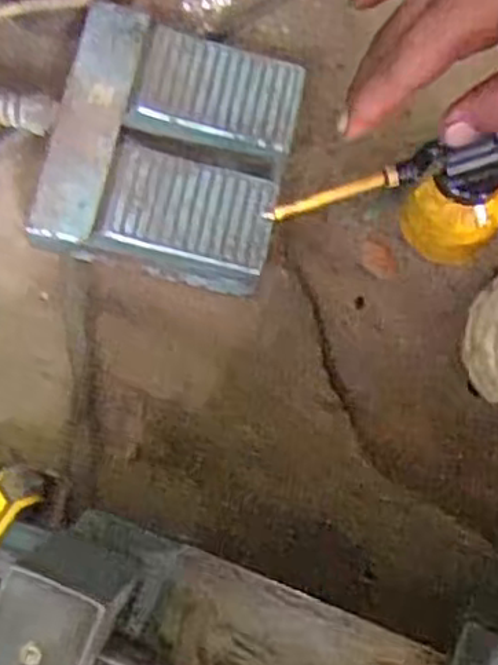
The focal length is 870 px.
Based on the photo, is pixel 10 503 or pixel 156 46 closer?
pixel 10 503

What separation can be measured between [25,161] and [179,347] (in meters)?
0.174

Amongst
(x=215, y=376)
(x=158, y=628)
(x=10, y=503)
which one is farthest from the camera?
(x=215, y=376)

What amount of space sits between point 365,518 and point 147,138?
29.8 centimetres

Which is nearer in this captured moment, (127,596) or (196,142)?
(127,596)

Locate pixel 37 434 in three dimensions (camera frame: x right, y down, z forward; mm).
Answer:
(-136, 66, 559)

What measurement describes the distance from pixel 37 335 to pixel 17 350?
17 millimetres

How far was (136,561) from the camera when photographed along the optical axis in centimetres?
40.9

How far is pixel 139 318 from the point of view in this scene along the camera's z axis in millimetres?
578

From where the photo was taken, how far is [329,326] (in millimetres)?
582

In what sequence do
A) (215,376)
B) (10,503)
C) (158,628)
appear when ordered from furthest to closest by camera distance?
(215,376), (10,503), (158,628)

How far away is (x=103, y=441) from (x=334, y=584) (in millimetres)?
172

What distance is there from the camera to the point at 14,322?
58.5 cm

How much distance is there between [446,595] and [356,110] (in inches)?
12.29

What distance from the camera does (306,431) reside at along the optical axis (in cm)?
55.4

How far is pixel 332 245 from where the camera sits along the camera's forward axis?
1.959 feet

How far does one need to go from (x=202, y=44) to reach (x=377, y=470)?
306 mm

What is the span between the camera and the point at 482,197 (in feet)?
1.684

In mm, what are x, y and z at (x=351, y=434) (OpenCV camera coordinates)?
(66, 65, 555)

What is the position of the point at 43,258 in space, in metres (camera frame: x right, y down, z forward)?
(-0.140, -0.050, 0.594)

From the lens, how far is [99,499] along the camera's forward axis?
54.1 centimetres

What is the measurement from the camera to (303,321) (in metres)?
0.578
